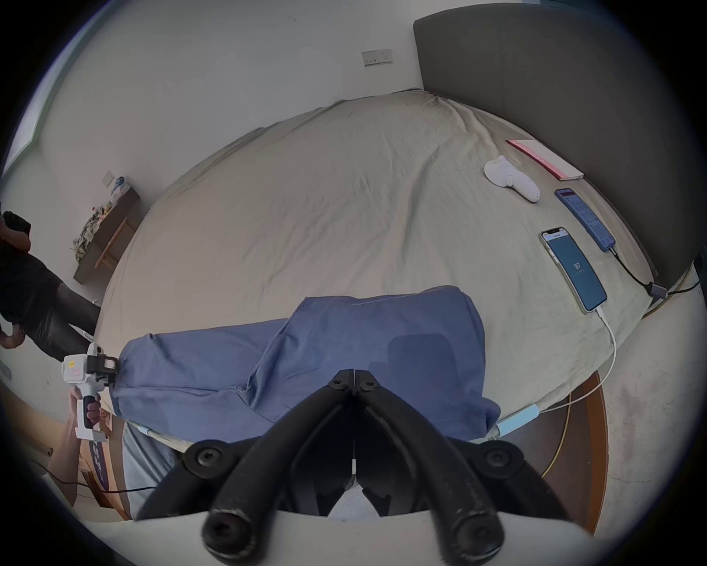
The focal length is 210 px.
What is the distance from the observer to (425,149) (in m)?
0.419

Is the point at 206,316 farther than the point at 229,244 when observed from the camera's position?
No

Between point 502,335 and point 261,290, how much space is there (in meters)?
0.324

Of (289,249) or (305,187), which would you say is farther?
(305,187)

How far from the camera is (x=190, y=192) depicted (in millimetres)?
707

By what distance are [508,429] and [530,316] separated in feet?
0.431

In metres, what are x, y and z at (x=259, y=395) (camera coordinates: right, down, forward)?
(-0.108, 0.128, 0.202)

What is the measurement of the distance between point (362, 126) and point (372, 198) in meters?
0.455

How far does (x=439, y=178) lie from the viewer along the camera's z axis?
350 mm

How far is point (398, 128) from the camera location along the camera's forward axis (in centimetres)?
52.3

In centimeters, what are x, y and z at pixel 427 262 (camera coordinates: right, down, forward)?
(9.6, -2.7, 26.0)

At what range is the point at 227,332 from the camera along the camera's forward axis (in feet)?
0.872

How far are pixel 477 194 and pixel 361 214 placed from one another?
0.215 m

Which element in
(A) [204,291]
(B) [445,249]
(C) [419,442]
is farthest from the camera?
(A) [204,291]

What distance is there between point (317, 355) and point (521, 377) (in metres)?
0.224

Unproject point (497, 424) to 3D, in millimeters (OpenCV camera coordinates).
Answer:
(141, 137, 141)

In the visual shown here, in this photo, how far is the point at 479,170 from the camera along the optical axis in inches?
13.60

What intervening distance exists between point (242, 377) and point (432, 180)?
0.447 m

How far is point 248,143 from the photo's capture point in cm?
86.1

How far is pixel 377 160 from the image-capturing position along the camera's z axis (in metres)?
0.426

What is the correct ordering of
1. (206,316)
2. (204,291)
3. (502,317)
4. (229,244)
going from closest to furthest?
(502,317) < (206,316) < (204,291) < (229,244)

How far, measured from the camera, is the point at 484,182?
0.323m

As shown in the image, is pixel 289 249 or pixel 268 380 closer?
pixel 268 380
